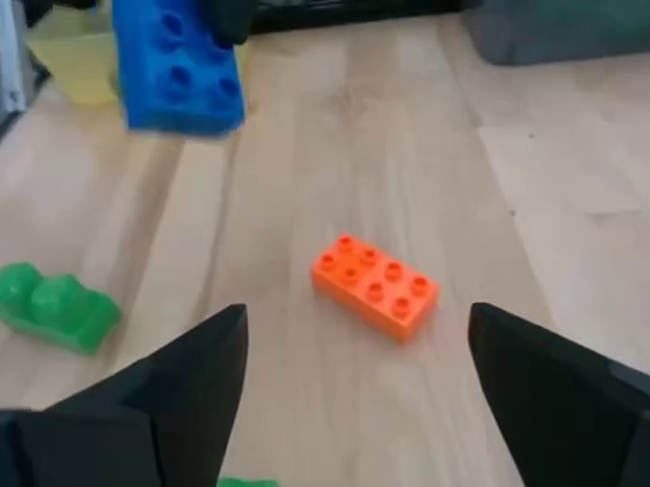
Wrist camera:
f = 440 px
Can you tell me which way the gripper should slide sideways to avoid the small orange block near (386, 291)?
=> left
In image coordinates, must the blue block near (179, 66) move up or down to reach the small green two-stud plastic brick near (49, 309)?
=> down
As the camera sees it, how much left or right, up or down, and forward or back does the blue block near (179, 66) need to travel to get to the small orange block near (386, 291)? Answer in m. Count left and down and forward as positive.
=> (-0.076, +0.074, +0.096)
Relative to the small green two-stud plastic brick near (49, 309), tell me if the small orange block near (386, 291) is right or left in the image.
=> right
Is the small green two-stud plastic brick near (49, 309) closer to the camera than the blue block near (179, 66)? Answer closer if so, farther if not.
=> farther
